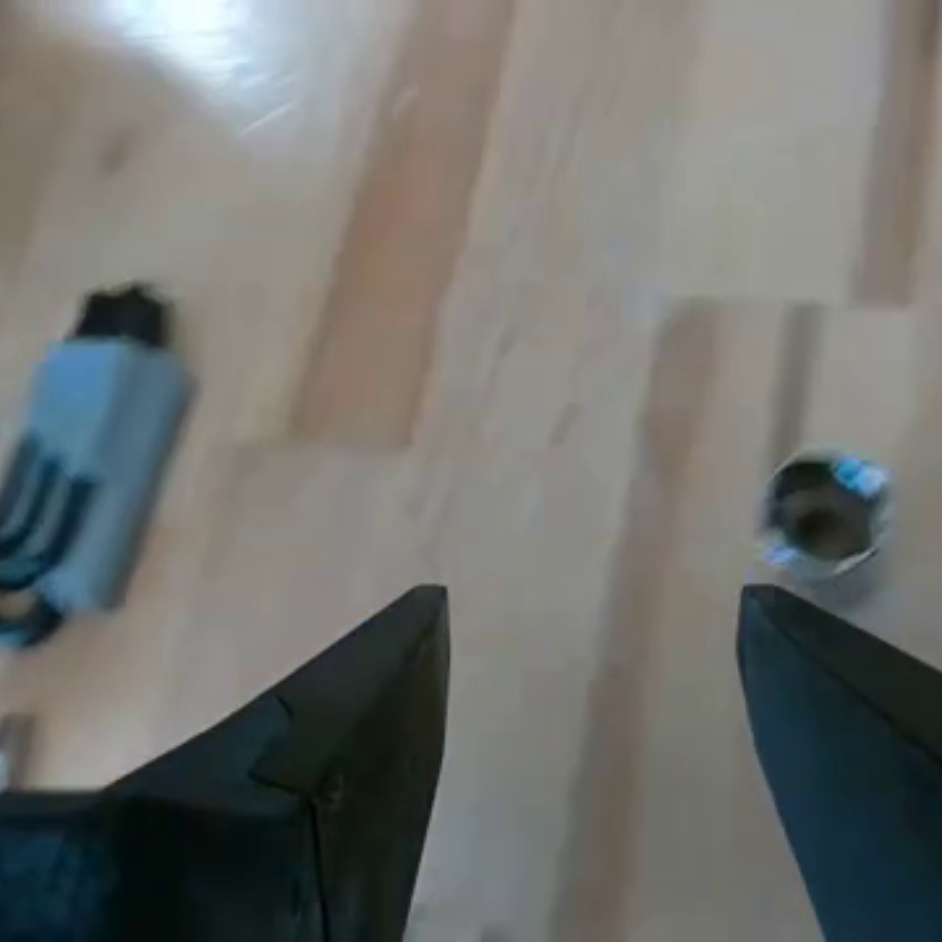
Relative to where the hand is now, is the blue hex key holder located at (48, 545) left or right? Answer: From what I can see, left.
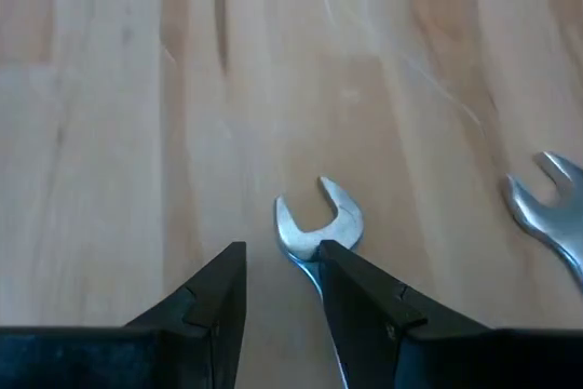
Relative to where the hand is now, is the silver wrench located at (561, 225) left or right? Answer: From what I can see, right.
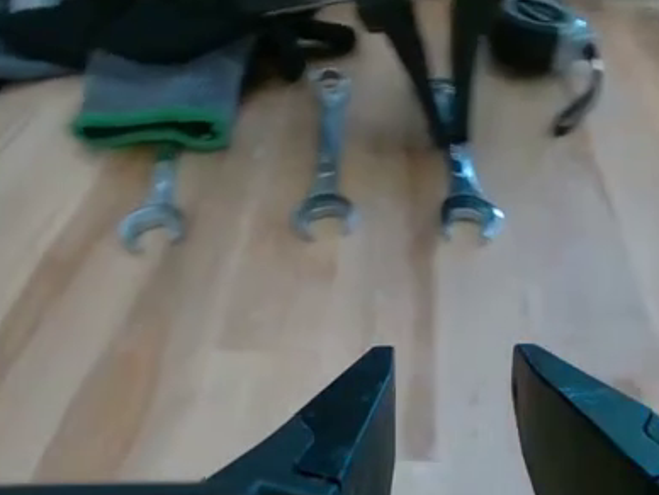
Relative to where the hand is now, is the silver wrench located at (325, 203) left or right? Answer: From what I can see, left.
